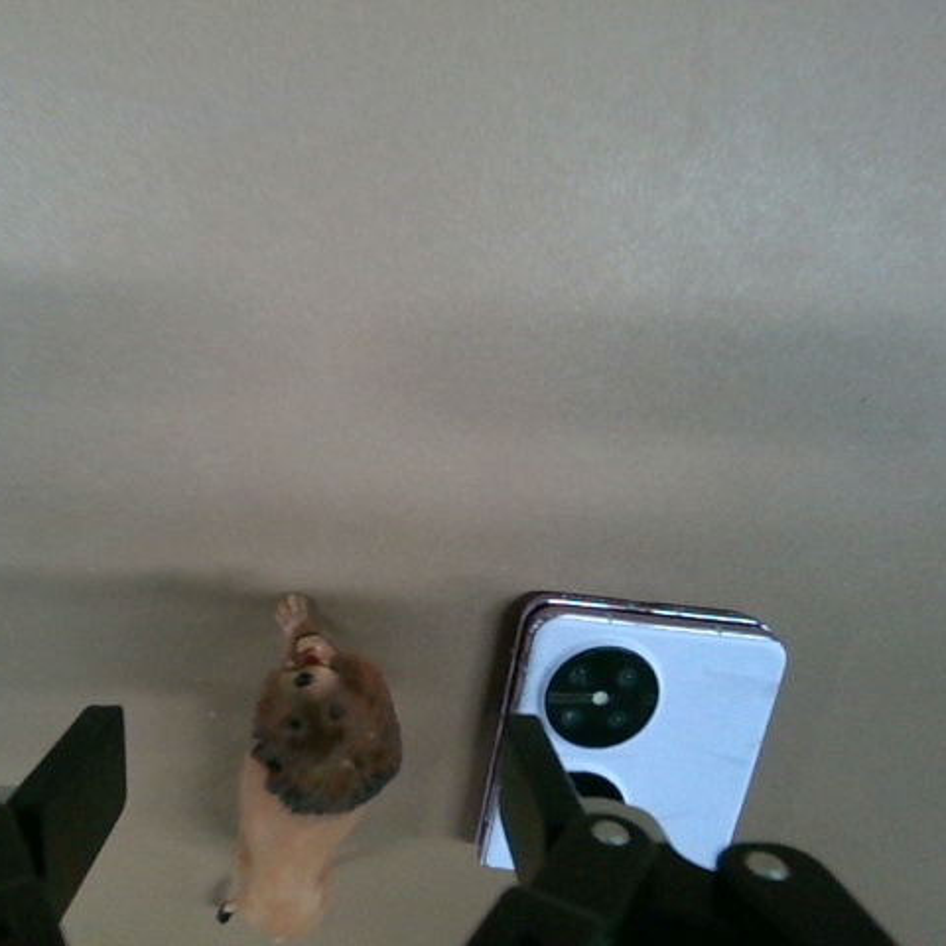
Q: With the origin at the pale lavender phone located at column 651, row 732 and x increasing to the right in the image, is the lion statue located at column 296, row 858's x coordinate positive or negative?
A. positive
B. negative
A: B. negative
Q: In 'from the camera, the pale lavender phone located at column 651, row 732 is on the ___ of the lion statue located at column 296, row 858', which option is correct, left or right?
A. right
B. left
A: A. right
